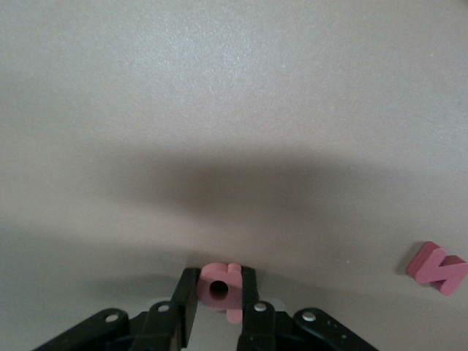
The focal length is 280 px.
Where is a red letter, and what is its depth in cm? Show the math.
Pixel: (438, 267)
Opposite edges: (429, 283), (446, 253)
Span in the image = √((446 - 429)² + (283 - 253)²) = 34 px
Actual span ≈ 1.8 cm
Depth = focal length · actual span / span in the image = 280 · 1.8 / 34 = 14.8 cm
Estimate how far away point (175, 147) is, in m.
0.140
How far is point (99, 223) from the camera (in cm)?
14.9
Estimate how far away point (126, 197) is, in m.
0.146
